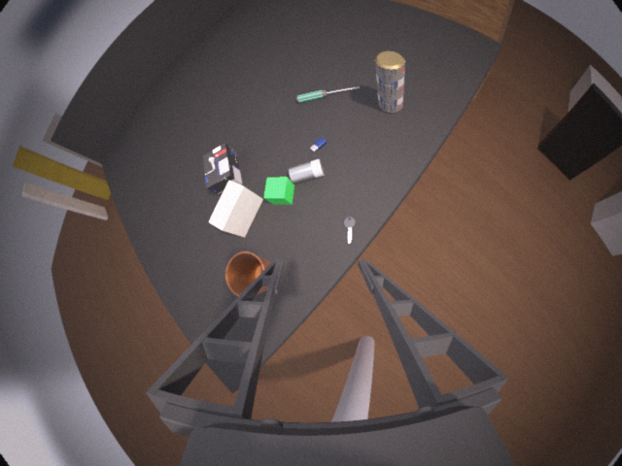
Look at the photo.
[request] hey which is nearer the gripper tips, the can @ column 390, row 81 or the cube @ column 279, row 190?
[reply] The cube.
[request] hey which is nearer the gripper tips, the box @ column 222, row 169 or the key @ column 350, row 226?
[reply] The key.
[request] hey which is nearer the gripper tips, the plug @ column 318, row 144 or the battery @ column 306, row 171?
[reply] The battery.
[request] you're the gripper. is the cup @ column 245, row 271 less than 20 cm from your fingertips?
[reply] No.
